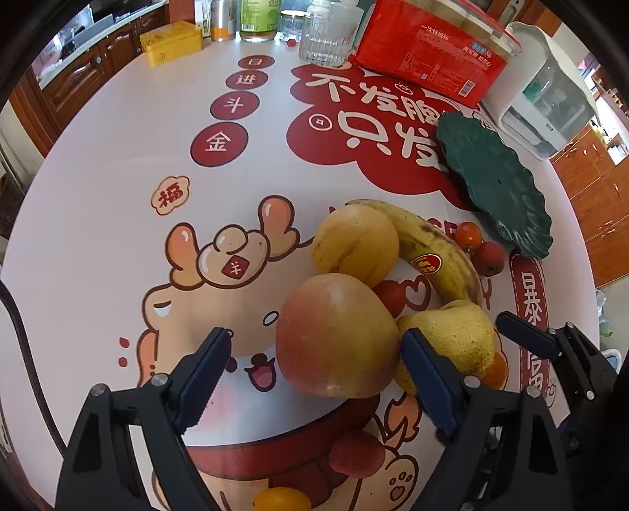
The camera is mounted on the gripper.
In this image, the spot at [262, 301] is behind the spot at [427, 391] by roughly 3.1 inches.
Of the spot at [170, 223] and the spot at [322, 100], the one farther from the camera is the spot at [322, 100].
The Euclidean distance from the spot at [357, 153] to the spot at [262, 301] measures 6.5 inches.
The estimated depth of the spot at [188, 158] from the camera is 7.1 inches.
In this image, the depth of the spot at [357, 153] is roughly 8.5 inches.
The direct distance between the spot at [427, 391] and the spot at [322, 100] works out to 11.6 inches.
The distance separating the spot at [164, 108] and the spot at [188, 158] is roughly 4.5 inches.
